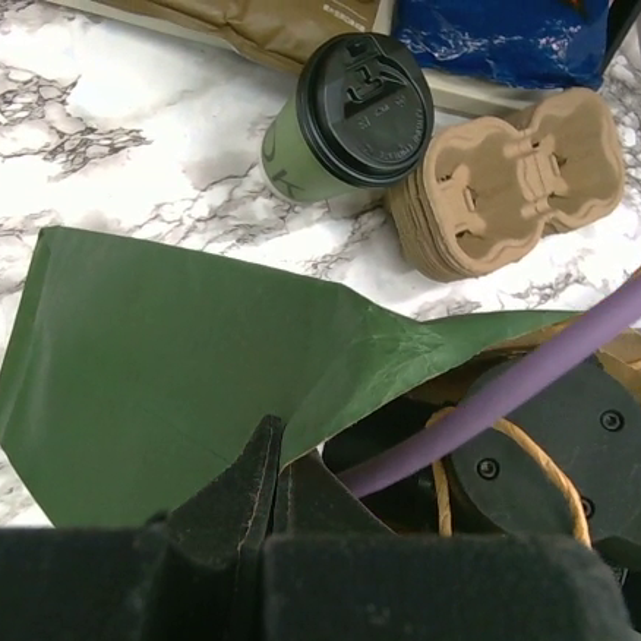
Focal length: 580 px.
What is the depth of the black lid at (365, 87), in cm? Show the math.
True size ≈ 8.4 cm
Opposite edges: (365, 34), (365, 186)
Apparent size = 186 - 34 = 152 px
Distance = focal length * true size / apparent size = 580 * 8.4 / 152 = 32.1 cm
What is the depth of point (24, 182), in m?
0.35
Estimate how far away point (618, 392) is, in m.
0.17
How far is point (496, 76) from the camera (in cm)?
45.4
